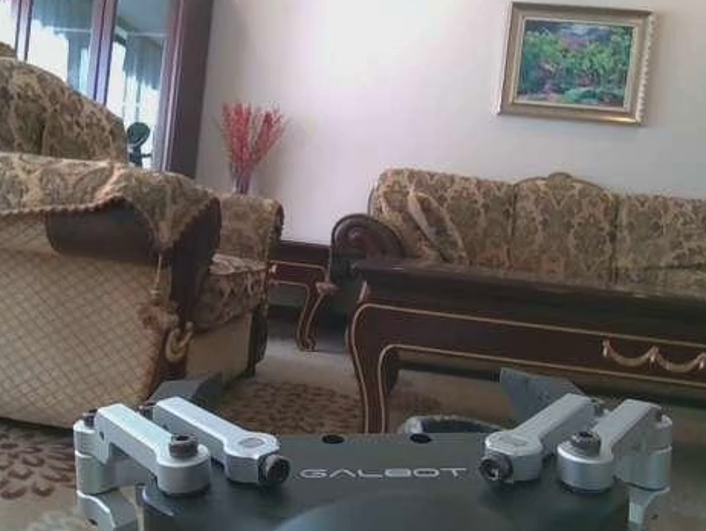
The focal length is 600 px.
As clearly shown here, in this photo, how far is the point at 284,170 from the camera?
346.8 centimetres

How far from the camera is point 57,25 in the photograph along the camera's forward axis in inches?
126.12

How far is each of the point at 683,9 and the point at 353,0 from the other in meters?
1.785

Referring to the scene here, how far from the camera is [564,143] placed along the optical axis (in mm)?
3308

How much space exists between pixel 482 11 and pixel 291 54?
1.103 metres

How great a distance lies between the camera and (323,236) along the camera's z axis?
3.380 metres

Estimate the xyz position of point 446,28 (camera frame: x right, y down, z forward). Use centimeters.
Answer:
(52.6, -133.2, 334.9)

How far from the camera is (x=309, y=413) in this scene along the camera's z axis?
5.947 ft

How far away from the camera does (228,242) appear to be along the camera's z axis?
2027mm

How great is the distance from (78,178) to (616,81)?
2.980 m

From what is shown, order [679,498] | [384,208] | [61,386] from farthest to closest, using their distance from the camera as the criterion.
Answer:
[384,208] → [679,498] → [61,386]

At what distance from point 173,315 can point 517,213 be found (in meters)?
2.268

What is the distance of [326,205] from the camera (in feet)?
11.326

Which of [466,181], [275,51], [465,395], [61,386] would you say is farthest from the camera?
[275,51]

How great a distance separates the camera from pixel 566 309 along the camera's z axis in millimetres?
1397

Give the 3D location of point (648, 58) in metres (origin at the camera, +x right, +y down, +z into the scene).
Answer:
(1.584, -1.108, 3.226)

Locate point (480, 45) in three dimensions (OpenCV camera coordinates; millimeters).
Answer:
(709, -1229, 3334)

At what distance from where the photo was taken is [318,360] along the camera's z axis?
2.533m

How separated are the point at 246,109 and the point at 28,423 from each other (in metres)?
2.207

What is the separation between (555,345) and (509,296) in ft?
0.512

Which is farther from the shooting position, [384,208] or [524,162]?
[524,162]

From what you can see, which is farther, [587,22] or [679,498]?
[587,22]
